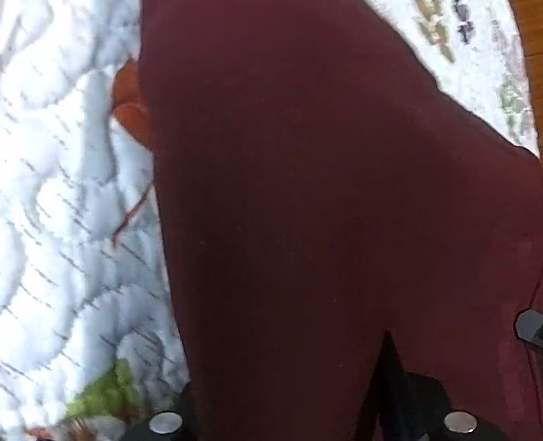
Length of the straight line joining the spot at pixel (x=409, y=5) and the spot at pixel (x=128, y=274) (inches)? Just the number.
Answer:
9.8
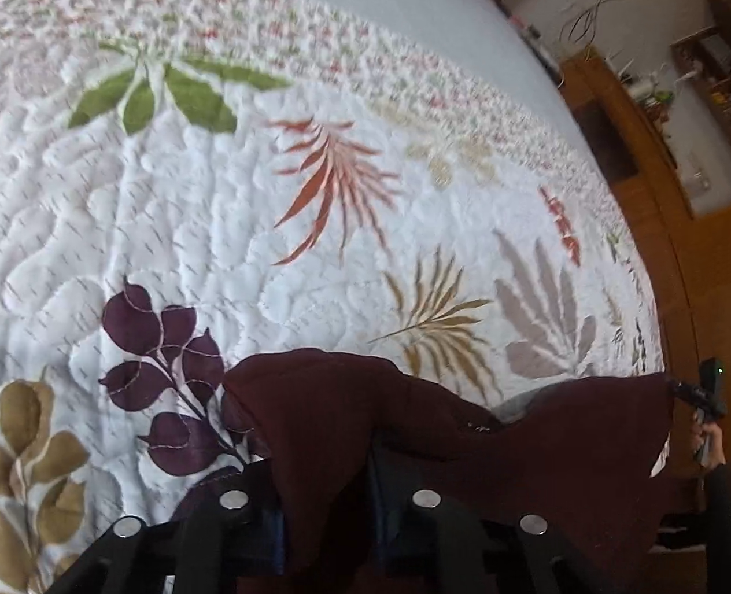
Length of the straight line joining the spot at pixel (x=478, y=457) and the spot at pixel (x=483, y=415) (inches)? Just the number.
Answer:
1.1
